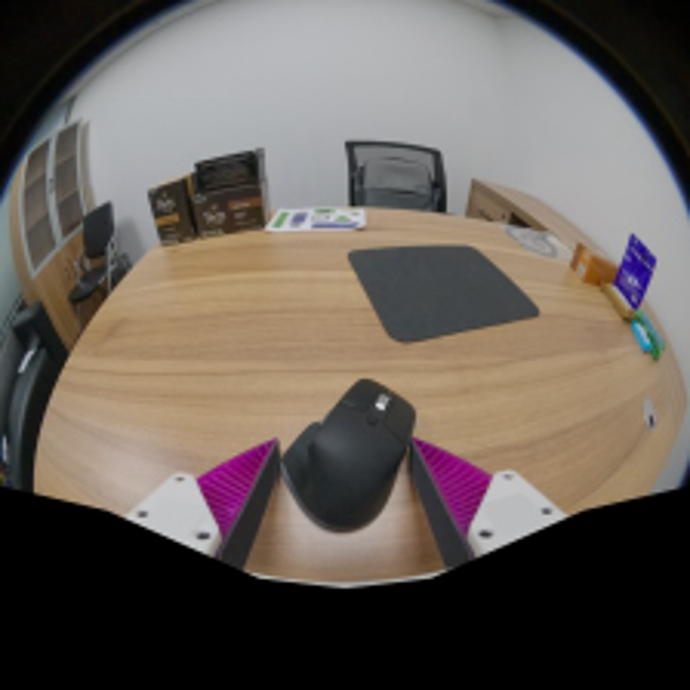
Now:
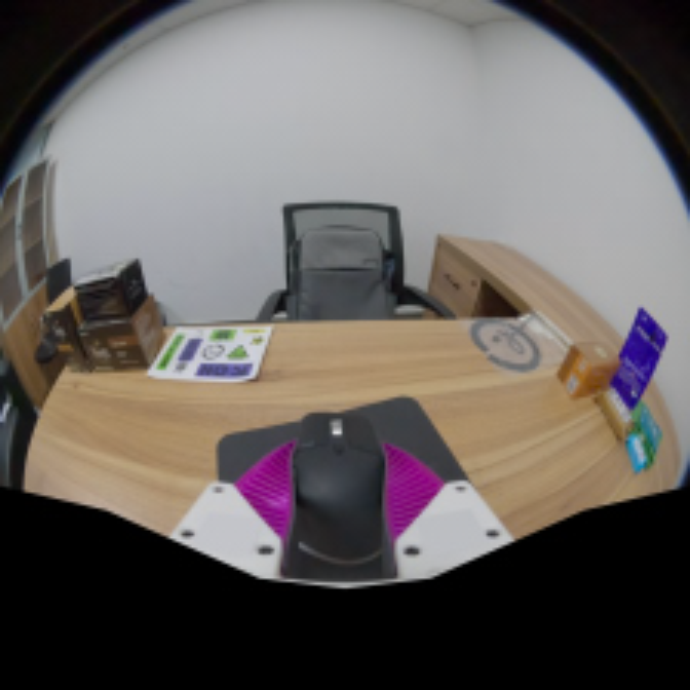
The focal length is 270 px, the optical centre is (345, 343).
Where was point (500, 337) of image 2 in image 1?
[527, 236]
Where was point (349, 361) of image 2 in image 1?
[426, 227]
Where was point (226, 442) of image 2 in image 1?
[354, 254]
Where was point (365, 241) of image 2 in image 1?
[416, 171]
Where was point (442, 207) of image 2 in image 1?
[474, 158]
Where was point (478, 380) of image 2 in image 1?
[514, 250]
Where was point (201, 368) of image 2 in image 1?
[315, 225]
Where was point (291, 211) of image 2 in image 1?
[352, 146]
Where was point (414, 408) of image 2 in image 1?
[475, 253]
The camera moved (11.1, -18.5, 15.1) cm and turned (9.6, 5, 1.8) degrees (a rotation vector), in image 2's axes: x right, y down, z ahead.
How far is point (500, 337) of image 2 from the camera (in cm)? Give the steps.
Match in image 1: (527, 236)
Lens distortion: too large to triangulate
Estimated depth ≈ 48.1 cm
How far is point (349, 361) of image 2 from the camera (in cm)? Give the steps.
Match in image 1: (426, 227)
Lens distortion: too large to triangulate
Estimated depth ≈ 40.8 cm
